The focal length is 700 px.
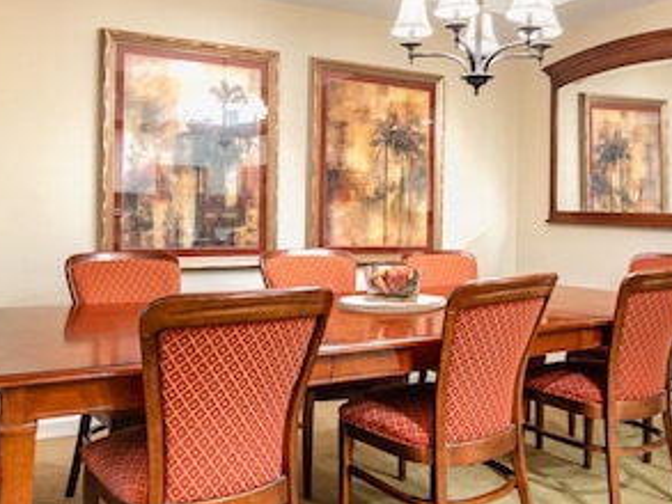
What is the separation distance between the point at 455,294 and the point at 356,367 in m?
0.38

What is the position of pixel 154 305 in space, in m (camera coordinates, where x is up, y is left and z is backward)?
(-0.11, 0.38, -1.49)

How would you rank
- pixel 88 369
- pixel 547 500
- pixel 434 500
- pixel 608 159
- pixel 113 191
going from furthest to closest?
pixel 608 159
pixel 113 191
pixel 547 500
pixel 434 500
pixel 88 369

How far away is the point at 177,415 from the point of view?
1650mm

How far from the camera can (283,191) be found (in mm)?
4198

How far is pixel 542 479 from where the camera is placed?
10.2 feet

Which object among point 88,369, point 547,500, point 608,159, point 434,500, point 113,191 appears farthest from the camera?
point 608,159

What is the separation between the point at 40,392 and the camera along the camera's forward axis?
167cm

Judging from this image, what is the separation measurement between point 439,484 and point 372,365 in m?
0.39

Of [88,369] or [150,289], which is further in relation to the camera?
[150,289]

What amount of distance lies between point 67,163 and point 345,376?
2.24 meters

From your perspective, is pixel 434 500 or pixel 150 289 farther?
pixel 150 289

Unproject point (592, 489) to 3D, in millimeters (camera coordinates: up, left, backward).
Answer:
(-991, -1080, -3032)

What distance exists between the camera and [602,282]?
14.9 feet

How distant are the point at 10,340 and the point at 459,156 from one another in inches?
138

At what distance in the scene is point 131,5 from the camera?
371 cm

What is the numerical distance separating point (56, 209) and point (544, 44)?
2.51m

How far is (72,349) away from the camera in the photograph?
1944 millimetres

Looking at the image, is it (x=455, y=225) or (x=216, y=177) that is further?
(x=455, y=225)

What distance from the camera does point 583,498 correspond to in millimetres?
2936

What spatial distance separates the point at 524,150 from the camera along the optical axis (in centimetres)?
509

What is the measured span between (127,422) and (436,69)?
3084mm

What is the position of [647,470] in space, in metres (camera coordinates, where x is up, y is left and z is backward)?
(-0.98, -1.41, -3.26)
